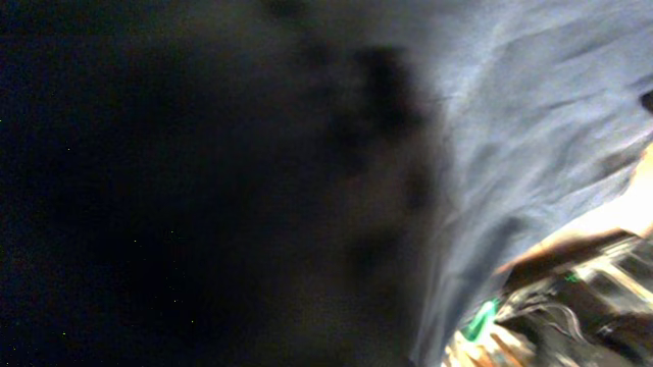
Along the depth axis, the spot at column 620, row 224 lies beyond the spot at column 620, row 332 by 0.123 m.
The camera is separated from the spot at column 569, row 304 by 0.435 m.
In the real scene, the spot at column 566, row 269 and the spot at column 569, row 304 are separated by 0.045 m, point to point.
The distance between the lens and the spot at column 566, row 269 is 0.449 m.
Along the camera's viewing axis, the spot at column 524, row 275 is 0.427 m out.
